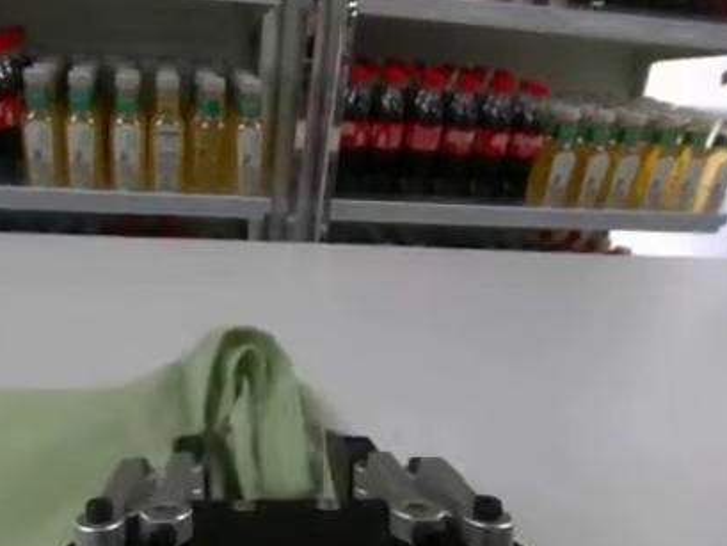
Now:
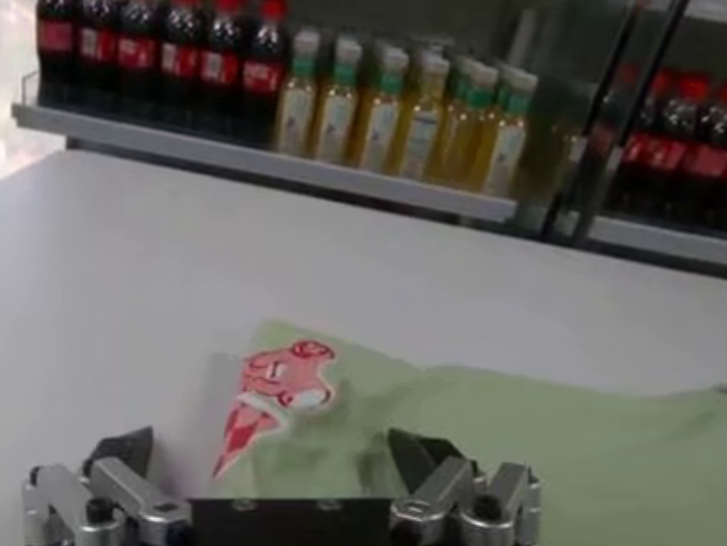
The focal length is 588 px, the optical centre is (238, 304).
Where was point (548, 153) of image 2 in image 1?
[286, 149]
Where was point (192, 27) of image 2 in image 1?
out of view
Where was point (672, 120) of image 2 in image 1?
[386, 105]
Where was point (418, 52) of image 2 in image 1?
[150, 71]
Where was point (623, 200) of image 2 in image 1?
[363, 181]
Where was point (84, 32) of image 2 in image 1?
out of view
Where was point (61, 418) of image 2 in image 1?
out of view
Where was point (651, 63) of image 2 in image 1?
[341, 58]
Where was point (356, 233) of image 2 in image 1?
[12, 263]
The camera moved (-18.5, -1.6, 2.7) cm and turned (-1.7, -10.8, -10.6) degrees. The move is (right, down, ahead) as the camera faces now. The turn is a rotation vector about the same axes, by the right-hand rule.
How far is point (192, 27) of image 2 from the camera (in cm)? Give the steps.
Same point in image 1: out of view, so can't triangulate
Estimated depth ≈ 95.7 cm
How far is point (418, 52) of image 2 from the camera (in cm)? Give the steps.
Same point in image 1: (150, 71)
Lens distortion: small
Without the rotation = (150, 71) rotated by (1.7, 10.8, 10.6) degrees = (307, 49)
Shift in x = 307 − 418 = -111 px
Pixels from centre = 307 − 238 = 69 px
Depth = (focal length × move right − pixels from centre × move ahead) / shift = (588 × (-18.5) − 69 × 2.7) / (-111) = (-10878 − 186.3) / (-111) = -11064.3 / (-111) = 99.7 cm
